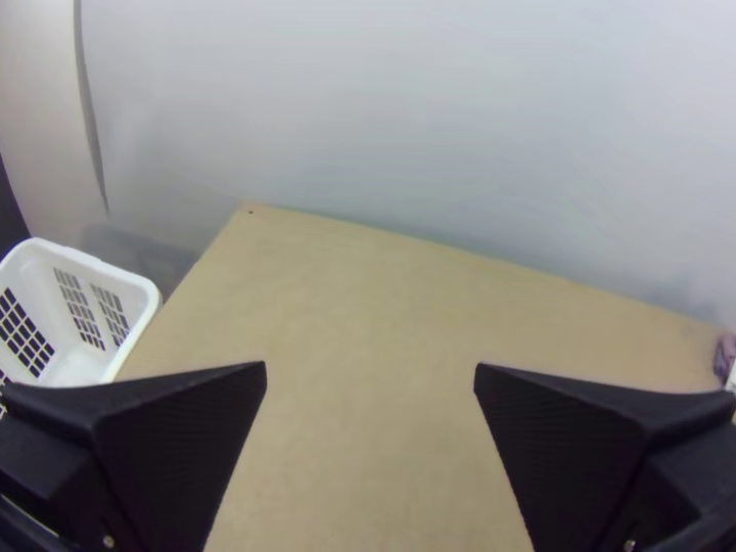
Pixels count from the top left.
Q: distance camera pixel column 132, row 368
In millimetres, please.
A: 328 mm
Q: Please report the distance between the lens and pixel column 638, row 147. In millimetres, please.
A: 408 mm
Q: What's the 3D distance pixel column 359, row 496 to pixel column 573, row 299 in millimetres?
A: 458 mm
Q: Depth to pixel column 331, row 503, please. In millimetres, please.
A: 268 mm
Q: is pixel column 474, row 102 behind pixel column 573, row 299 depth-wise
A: no
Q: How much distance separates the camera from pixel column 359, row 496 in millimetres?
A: 277 mm
